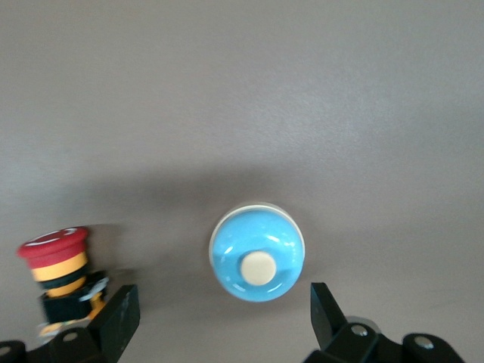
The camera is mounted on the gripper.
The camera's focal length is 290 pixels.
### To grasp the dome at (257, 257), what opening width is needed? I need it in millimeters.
Around 59 millimeters.

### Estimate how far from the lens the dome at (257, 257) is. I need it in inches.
Around 6.6 inches.

